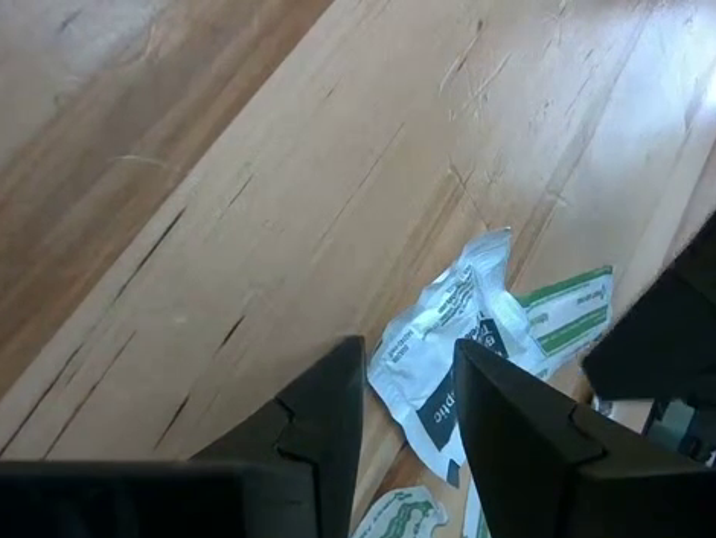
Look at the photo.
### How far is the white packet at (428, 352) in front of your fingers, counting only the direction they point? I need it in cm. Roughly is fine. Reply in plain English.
Counting only the direction the gripper points, the white packet at (428, 352) is ahead of the jaw tips by 1 centimeter.

